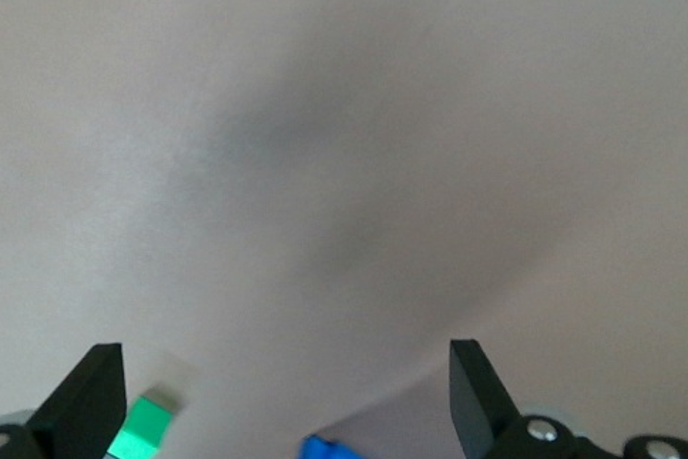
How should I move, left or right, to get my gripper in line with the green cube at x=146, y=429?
Left, judging by the image.
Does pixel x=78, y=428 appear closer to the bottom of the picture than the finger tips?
Yes.
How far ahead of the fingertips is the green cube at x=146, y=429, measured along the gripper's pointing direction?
Around 0.283 metres forward.
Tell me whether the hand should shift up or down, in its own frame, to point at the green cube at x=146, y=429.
Shift down.
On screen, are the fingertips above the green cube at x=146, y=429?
Yes.
